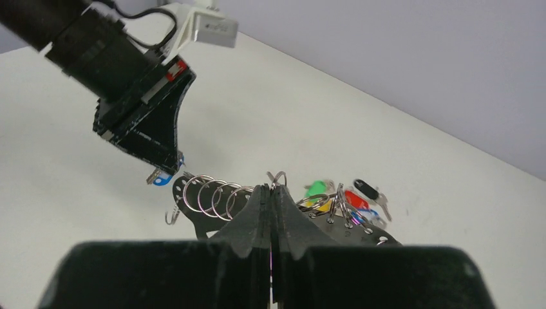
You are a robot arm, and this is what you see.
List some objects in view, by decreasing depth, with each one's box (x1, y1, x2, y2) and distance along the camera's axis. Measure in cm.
1. green key: [305, 180, 327, 198]; 45.7 cm
2. red key: [344, 190, 370, 209]; 45.4 cm
3. silver metal ring: [296, 194, 330, 212]; 44.6 cm
4. silver metal ring: [339, 199, 354, 229]; 43.4 cm

